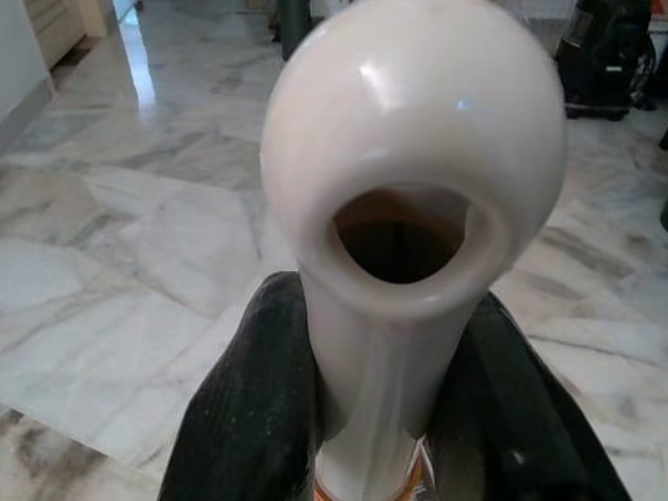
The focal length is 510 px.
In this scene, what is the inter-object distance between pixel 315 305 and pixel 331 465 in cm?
4.3

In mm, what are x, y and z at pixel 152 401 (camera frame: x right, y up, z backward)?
(-335, -280, -929)

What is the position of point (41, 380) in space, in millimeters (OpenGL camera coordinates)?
(-559, -249, -958)

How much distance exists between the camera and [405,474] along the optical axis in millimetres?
94

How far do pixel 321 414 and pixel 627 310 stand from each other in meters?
1.255

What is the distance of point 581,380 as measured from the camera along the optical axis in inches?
38.75

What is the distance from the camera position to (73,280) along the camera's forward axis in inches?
45.71

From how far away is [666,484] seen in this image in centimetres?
83.9

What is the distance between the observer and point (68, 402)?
925mm

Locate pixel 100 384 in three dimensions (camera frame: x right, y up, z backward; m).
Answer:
(-0.445, -0.255, -0.956)

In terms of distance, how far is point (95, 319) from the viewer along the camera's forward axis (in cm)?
107.6

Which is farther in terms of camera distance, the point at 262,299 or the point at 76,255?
the point at 76,255

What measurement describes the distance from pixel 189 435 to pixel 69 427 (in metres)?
0.985

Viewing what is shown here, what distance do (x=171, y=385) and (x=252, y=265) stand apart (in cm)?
35.8

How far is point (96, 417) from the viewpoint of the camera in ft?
2.960

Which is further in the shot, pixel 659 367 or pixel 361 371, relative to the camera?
pixel 659 367

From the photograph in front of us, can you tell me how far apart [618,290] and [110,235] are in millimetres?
1241

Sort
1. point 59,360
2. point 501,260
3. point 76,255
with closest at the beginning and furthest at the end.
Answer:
point 501,260 → point 59,360 → point 76,255

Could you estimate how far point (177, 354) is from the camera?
1.008 metres

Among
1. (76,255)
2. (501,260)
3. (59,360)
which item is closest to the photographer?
(501,260)

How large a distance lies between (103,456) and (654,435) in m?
0.967

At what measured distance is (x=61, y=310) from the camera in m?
1.093
